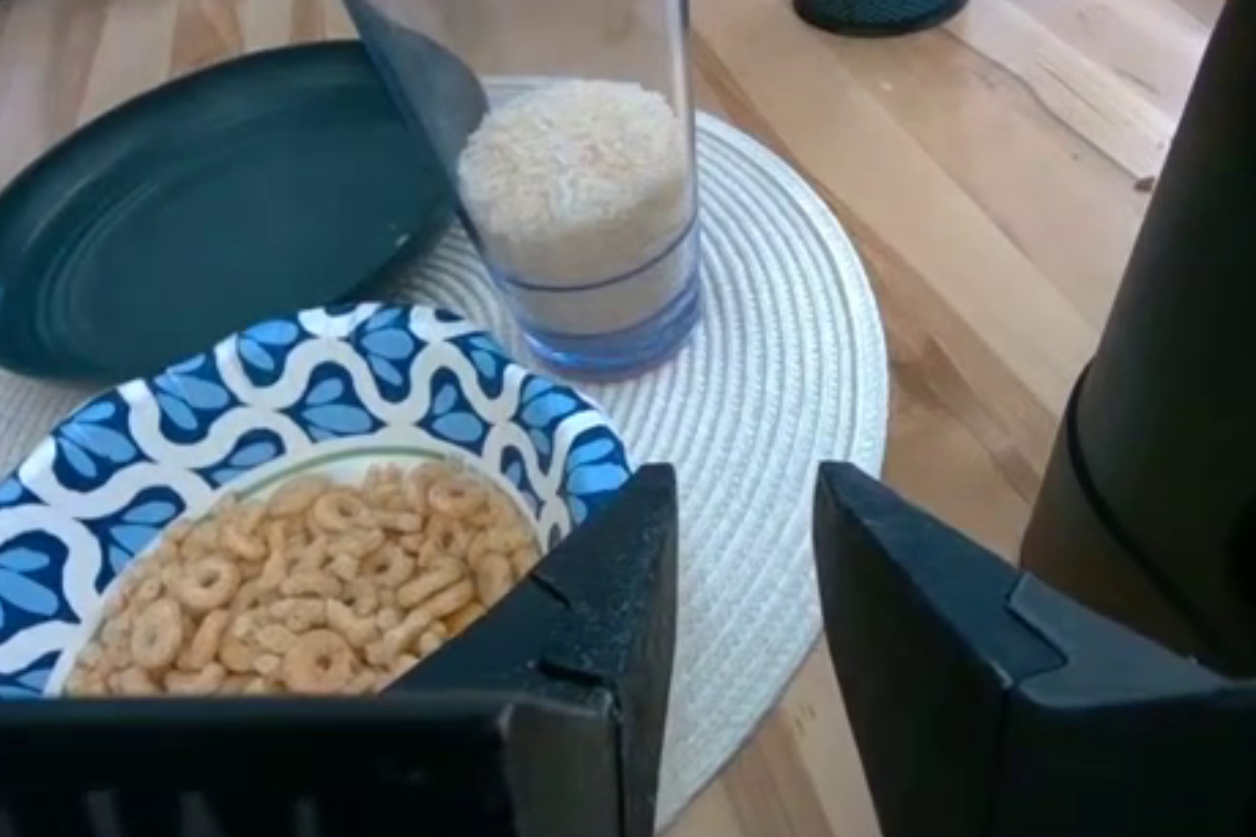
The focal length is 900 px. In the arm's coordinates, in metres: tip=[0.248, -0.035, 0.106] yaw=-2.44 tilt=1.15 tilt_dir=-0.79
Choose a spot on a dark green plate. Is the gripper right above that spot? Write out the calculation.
Dark green plate: pixel (242, 201)
Where the gripper would land: (826, 825)
Gap right in the image: about -0.213 m
Gap up in the image: about 0.240 m
Image right, in the arm's axes = (cos(yaw), sin(yaw)) = (cos(-2.44), sin(-2.44)) = (-0.764, -0.645)
Image up, in the arm's axes = (-sin(yaw), cos(yaw)) = (0.645, -0.764)
Move = gap right * image right + gap up * image up = -0.213 * (-0.764, -0.645) + 0.240 * (0.645, -0.764) = (0.318, -0.046) m
Goal = tip + move = (0.248, -0.035) + (0.318, -0.046) = (0.566, -0.081) m
Distance to move = sqrt(0.318^2 + (-0.046)^2) = 0.321 m
Lined up (within 0.02 m)? 0.321 >= 0.02, so no
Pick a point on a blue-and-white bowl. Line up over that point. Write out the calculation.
Blue-and-white bowl: pixel (340, 389)
Where the gripper would land: (826, 825)
Gap right in the image: about -0.126 m
Gap up in the image: about 0.111 m
Image right, in the arm's axes = (cos(yaw), sin(yaw)) = (cos(-2.44), sin(-2.44)) = (-0.764, -0.645)
Image up, in the arm's axes = (-sin(yaw), cos(yaw)) = (0.645, -0.764)
Move = gap right * image right + gap up * image up = -0.126 * (-0.764, -0.645) + 0.111 * (0.645, -0.764) = (0.168, -0.004) m
Goal = tip + move = (0.248, -0.035) + (0.168, -0.004) = (0.416, -0.039) m
Distance to move = sqrt(0.168^2 + (-0.004)^2) = 0.168 m
Already lined up (within 0.02 m)? 0.168 >= 0.02, so no
